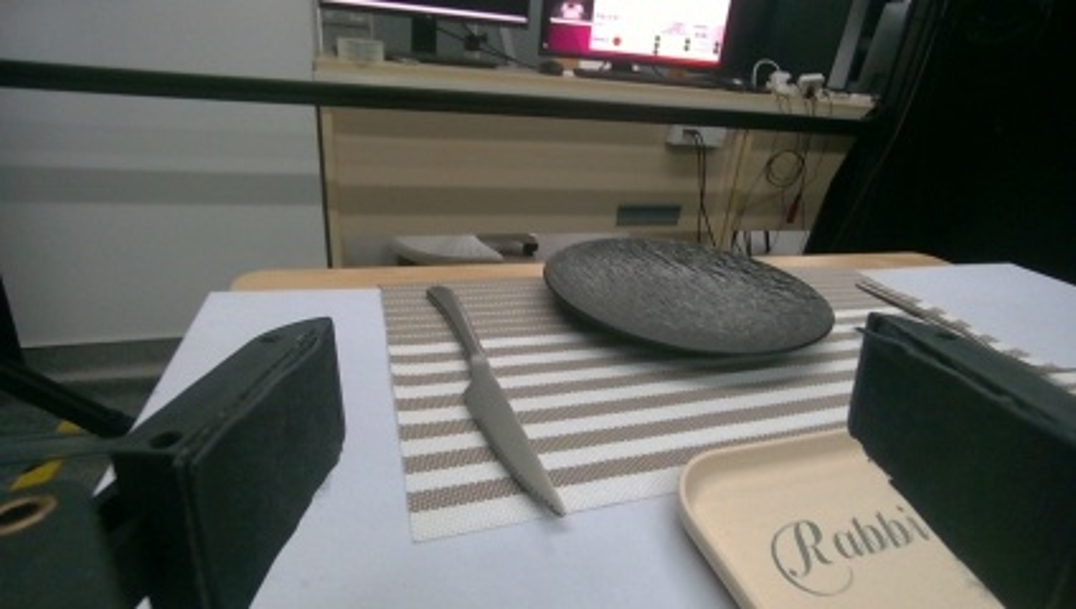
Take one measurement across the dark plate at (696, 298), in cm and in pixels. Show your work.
Physical span ≈ 19.9 cm
Edges: (547, 268), (831, 325)
Span in pixels = √((831 − 547)² + (325 − 268)²) = 290 px
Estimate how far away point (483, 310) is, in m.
0.39
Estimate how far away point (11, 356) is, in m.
1.01
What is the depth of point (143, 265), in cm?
126.5
